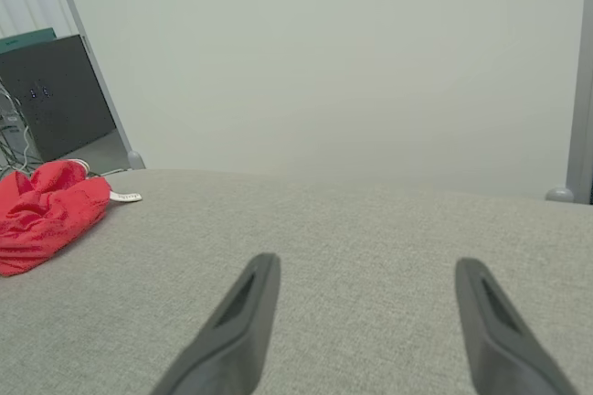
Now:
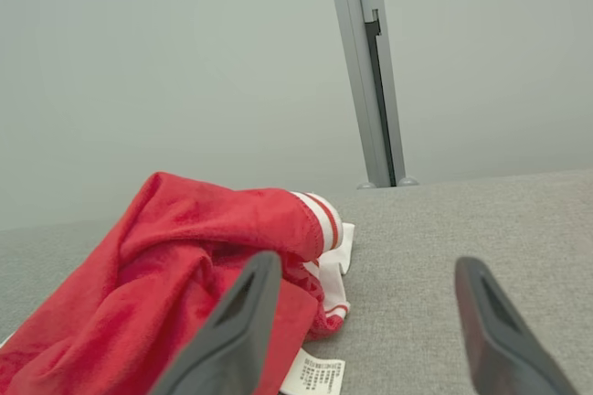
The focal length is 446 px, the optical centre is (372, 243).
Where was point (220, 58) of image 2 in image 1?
[431, 22]
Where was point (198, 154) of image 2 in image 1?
[380, 123]
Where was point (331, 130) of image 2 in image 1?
[537, 120]
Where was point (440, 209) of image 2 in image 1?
out of view
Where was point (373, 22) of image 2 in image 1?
out of view
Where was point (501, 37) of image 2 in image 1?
out of view
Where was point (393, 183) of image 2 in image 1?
out of view
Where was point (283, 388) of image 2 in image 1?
out of view
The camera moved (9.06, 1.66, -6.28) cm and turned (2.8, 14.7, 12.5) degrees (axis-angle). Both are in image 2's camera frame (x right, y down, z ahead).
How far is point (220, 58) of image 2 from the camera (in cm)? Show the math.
In image 1: (431, 22)
Lens distortion: small
With the camera's turn undone = (431, 22) rotated by (-2.8, -14.7, -12.5) degrees = (270, 51)
Disparity in x = 270 - 220 = 50 px
Pixels from centre = 270 - 372 = -102 px
Depth = (focal length * move right - pixels from centre * move ahead) / disparity = (446 * 9.06 - (-102) * (-6.28)) / 50 = (4040.76 - 640.56) / 50 = 3400.2 / 50 = 68.0 cm
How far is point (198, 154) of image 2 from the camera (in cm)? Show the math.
In image 1: (380, 123)
Lens distortion: small
With the camera's turn undone = (380, 123) rotated by (-2.8, -14.7, -12.5) degrees = (240, 156)
Disparity in x = 240 - 198 = 42 px
Pixels from centre = 240 - 372 = -132 px
Depth = (focal length * move right - pixels from centre * move ahead) / disparity = (446 * 9.06 - (-132) * (-6.28)) / 42 = (4040.76 - 828.96) / 42 = 3211.8 / 42 = 76.5 cm
